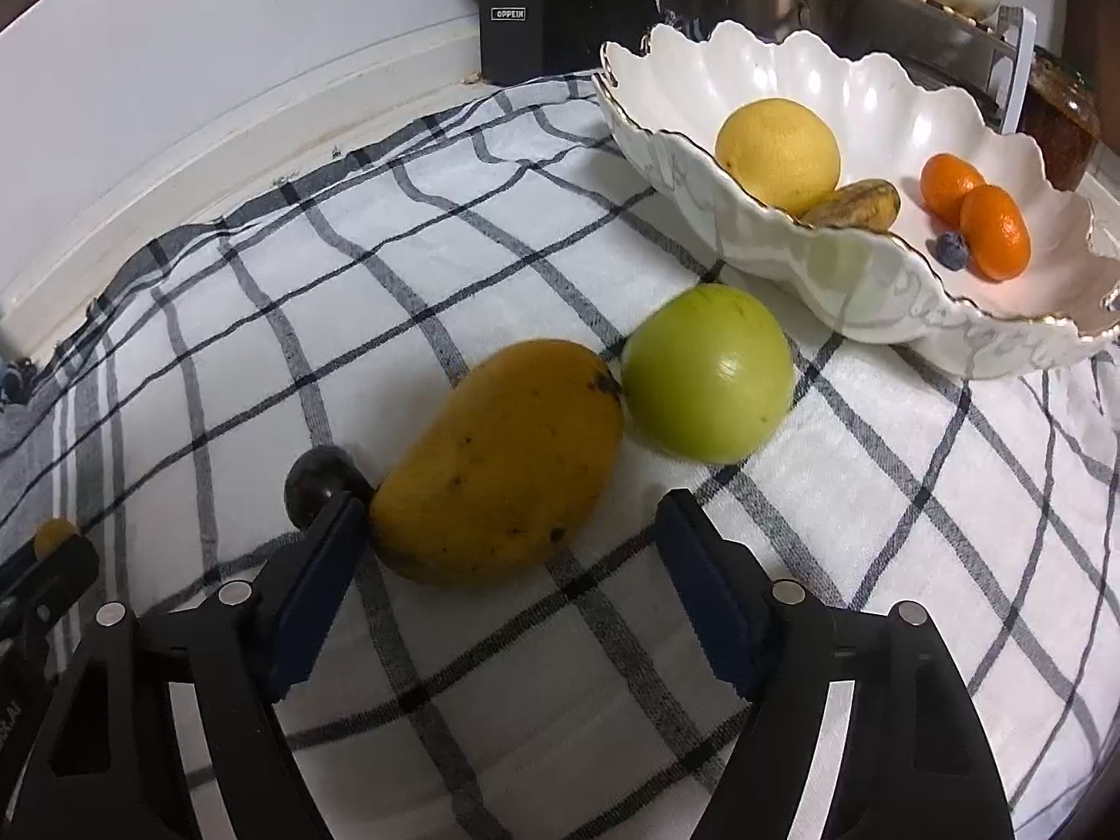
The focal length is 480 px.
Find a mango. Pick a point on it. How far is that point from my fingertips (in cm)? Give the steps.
Where the fingertips would meet: pixel (514, 498), depth ≈ 12.9 cm
Mango: pixel (505, 476), depth ≈ 10.2 cm
Ahead = object depth - fingertip depth = 10.2 - 12.9 = -2.7 cm
Right of the fingertips ≈ -0.2 cm
Down from the fingertips ≈ -1.3 cm
Distance = √(ahead² + right² + down²) = √((-2.7)² + (-0.2)² + (-1.3)²) = 3.0 cm
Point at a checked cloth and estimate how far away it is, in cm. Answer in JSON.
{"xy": [556, 702], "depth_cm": 9.6}
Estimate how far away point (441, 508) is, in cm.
10.1
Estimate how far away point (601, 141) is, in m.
0.264
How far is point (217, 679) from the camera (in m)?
0.047
